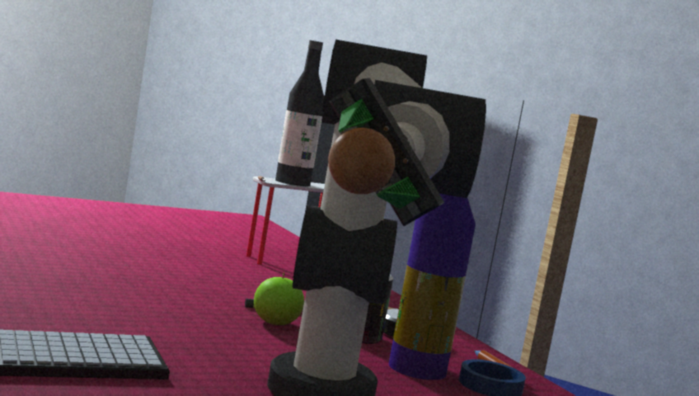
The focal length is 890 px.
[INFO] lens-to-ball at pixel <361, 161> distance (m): 0.73
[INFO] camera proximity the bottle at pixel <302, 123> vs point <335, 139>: point <335, 139>
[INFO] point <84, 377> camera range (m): 1.08
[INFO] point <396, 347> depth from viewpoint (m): 1.32
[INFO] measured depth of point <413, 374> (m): 1.30
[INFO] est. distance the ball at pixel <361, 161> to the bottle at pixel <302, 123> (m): 1.12
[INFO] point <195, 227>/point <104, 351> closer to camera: point <104, 351>
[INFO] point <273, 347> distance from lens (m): 1.32
